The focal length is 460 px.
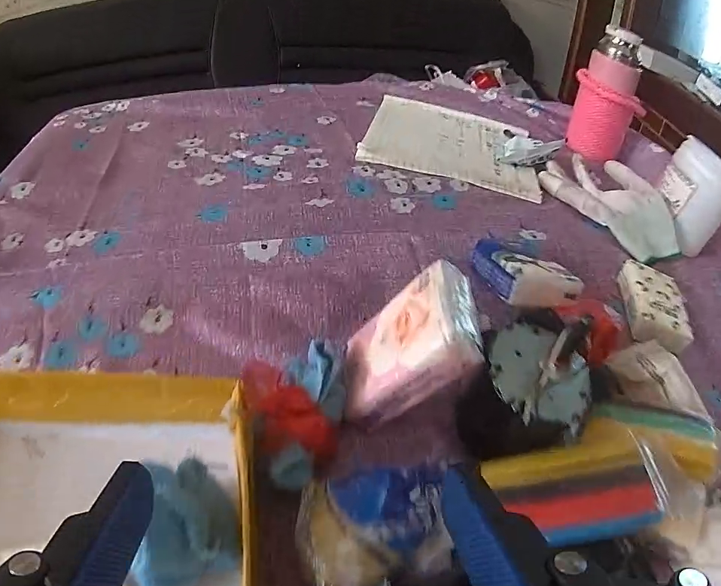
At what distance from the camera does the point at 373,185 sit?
16.22 inches

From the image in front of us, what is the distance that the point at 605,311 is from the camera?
0.256m

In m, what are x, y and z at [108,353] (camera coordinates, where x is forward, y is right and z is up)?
(0.244, -0.149, -0.034)

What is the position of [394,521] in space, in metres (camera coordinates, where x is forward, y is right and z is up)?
(0.167, 0.016, -0.089)

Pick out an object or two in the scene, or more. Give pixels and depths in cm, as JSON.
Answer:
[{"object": "yellow box", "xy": [53, 392], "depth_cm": 18.6}]

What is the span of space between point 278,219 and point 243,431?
21.3 centimetres

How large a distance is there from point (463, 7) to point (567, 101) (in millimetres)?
534

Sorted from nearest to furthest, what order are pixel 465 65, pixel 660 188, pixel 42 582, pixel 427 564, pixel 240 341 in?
1. pixel 42 582
2. pixel 427 564
3. pixel 240 341
4. pixel 660 188
5. pixel 465 65

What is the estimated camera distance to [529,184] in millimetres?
454

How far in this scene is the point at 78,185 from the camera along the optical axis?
1.246 feet

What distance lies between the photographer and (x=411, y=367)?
7.89 inches

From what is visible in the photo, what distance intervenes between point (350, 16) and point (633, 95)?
41.14 inches

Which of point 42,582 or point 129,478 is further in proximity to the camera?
point 129,478

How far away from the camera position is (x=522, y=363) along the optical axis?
0.686 ft

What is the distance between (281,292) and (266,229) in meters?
0.076

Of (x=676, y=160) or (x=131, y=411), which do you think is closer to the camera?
(x=131, y=411)

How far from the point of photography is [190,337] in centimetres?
26.0

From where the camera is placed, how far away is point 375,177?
42.5cm
